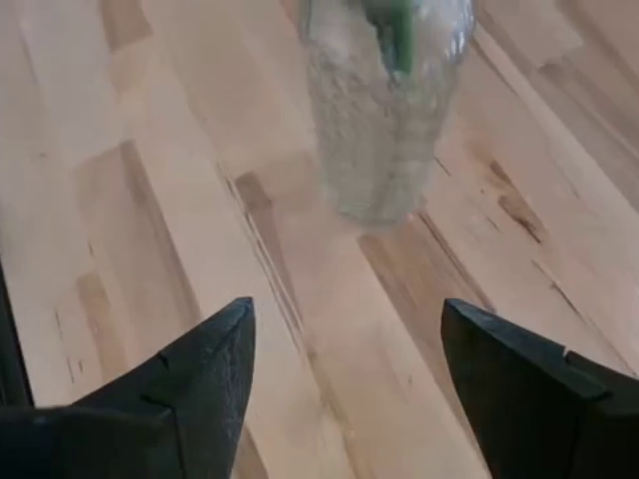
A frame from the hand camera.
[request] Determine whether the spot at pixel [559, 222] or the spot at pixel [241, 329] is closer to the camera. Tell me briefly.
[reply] The spot at pixel [241, 329] is closer.
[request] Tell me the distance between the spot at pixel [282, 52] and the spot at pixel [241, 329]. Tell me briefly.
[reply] Approximately 22.4 cm.
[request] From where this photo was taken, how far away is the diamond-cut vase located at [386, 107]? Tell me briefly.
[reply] I'd estimate 13.2 cm.
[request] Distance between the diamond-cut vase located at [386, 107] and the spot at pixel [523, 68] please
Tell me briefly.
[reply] approx 16.3 cm
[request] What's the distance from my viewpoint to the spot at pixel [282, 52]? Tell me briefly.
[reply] Approximately 26.7 cm.
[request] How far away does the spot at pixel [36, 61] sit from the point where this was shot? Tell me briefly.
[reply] Roughly 28.1 cm from the viewpoint.
